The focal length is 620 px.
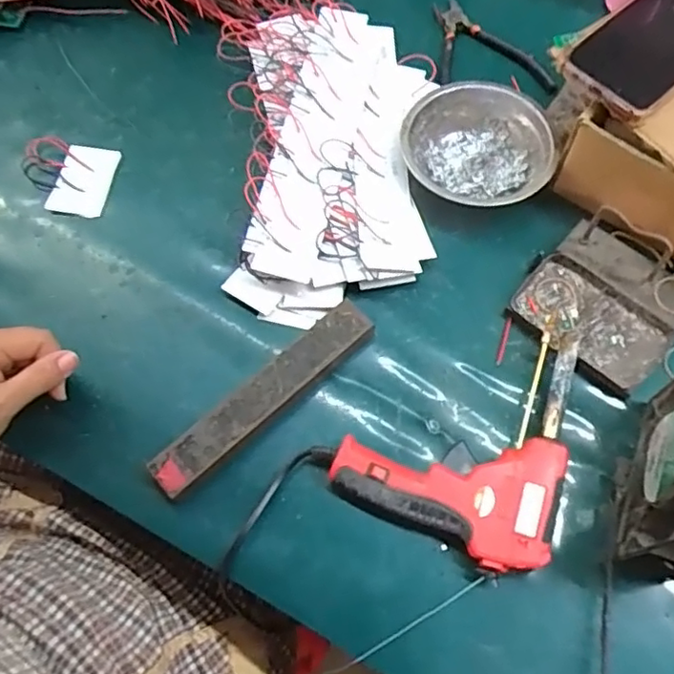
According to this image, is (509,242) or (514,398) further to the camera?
(509,242)

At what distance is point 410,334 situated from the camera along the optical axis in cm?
48.6

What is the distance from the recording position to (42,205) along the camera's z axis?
21.12 inches

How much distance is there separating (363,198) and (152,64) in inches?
10.33

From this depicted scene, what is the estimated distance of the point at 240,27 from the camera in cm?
59.0

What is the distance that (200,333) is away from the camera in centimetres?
49.1

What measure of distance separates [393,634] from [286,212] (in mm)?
317

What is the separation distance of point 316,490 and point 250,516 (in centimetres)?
5.0

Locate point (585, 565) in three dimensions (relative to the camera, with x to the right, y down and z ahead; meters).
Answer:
(0.169, 0.155, 0.418)

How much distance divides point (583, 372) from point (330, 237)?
0.724ft

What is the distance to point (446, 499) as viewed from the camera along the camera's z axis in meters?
0.408

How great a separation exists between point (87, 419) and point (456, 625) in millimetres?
299

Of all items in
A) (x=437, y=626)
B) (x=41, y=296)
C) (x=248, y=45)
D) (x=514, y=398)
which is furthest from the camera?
(x=248, y=45)

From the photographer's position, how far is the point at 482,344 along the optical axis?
0.481 metres

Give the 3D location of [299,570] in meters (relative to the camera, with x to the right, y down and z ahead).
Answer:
(-0.026, 0.158, 0.416)

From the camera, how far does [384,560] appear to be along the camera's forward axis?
416mm

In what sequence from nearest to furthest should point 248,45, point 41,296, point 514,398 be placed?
point 514,398
point 41,296
point 248,45

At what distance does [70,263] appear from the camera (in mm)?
523

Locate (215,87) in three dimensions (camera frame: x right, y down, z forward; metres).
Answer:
(-0.112, -0.229, 0.565)

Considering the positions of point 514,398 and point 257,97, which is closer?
point 514,398

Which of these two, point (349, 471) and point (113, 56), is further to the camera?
point (113, 56)

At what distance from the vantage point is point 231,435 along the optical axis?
0.433m

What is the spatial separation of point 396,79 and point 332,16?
86 mm
